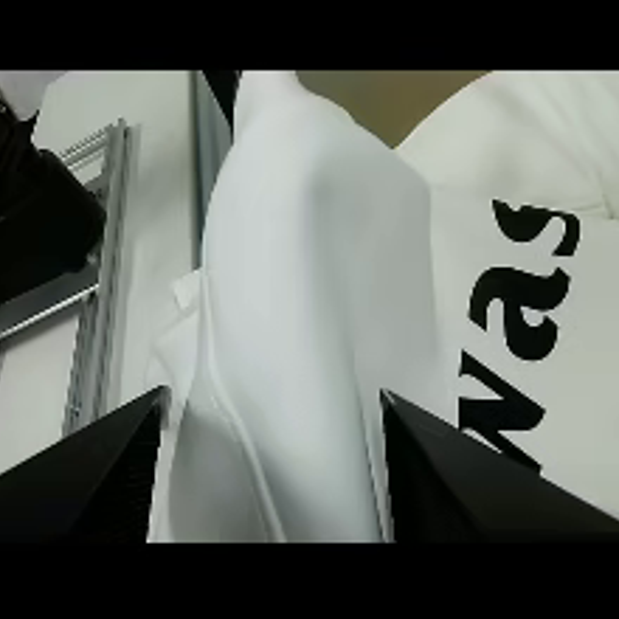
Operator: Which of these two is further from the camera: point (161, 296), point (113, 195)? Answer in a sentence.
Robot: The more distant is point (113, 195).
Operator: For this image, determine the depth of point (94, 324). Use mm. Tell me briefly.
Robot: About 530 mm.
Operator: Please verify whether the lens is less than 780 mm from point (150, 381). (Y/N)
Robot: Y.
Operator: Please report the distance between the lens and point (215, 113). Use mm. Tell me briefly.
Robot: Depth: 691 mm.
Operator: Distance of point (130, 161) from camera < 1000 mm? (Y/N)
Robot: Y.
